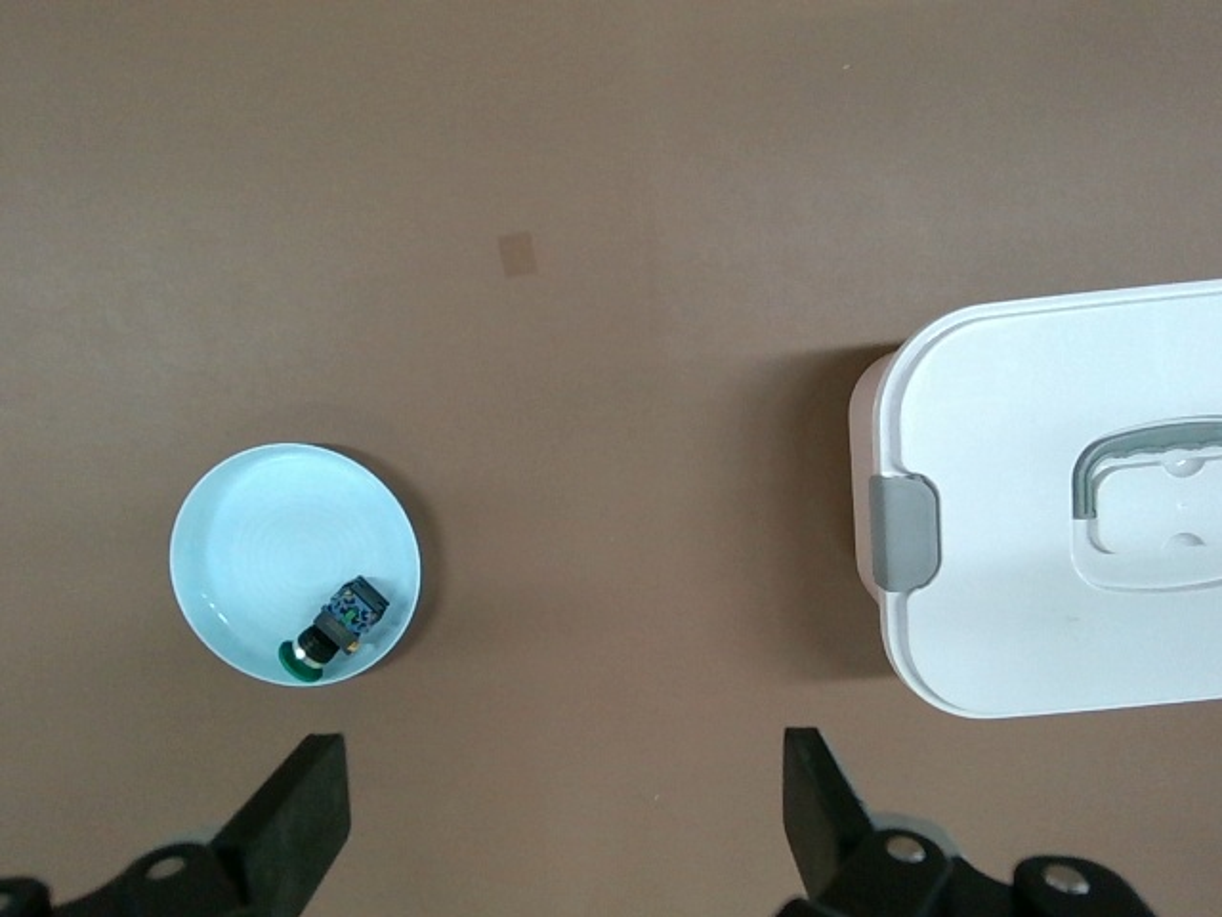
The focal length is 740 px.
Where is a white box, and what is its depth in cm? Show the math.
Position in the image: (1068, 497)
Endpoints: (1030, 301), (1061, 712)
Size in pixels = √((1061 − 1030)² + (712 − 301)²) = 412 px
Physical size ≈ 23.2 cm
Distance from the camera = focal length × physical size / size in pixels = 740 × 23.2 / 412 = 41.7 cm
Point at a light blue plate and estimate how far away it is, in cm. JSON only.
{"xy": [270, 543], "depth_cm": 55.9}
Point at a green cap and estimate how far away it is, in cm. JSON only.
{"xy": [298, 663], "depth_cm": 54.3}
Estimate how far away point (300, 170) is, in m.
0.525
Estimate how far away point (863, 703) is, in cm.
58.1
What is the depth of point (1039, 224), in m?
0.532
